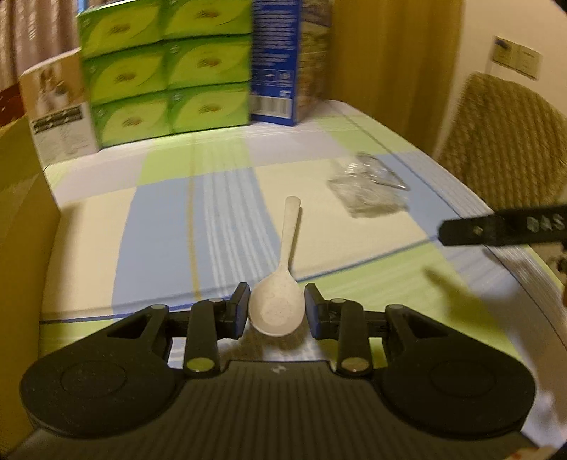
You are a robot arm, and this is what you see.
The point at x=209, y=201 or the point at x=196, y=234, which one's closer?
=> the point at x=196, y=234
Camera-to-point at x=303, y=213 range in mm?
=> around 253 millimetres
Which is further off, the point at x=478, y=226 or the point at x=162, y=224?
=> the point at x=162, y=224
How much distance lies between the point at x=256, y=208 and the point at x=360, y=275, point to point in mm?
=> around 116 millimetres
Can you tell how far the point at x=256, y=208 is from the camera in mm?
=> around 255 millimetres
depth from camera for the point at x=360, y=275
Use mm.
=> around 199 millimetres
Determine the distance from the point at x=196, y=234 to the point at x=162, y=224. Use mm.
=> around 39 millimetres
